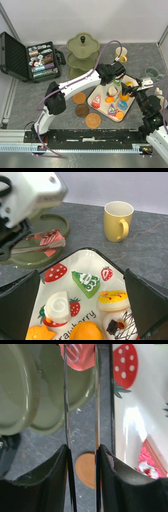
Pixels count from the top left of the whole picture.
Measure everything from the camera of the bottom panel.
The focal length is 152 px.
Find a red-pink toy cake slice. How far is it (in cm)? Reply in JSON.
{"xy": [79, 355], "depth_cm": 15.6}
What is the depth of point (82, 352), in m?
0.15
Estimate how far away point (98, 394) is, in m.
0.27
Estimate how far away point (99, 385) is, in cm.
26.8
